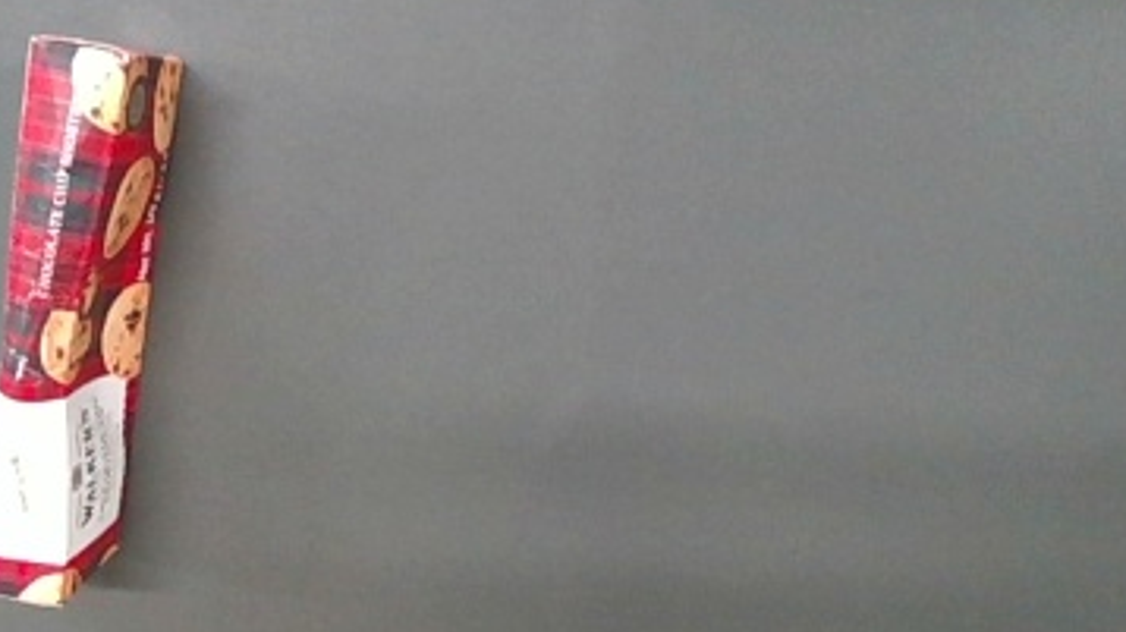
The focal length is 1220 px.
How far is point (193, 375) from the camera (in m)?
0.572
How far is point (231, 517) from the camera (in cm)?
58.6
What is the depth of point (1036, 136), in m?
0.555
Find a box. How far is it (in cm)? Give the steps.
Location: (99, 117)
Opposite edges: (35, 602), (107, 44)
Span in pixels = √((107 - 35)² + (602 - 44)²) = 563 px
Actual span ≈ 22.7 cm
Depth = focal length · actual span / span in pixels = 1220 · 22.7 / 563 = 49.2 cm
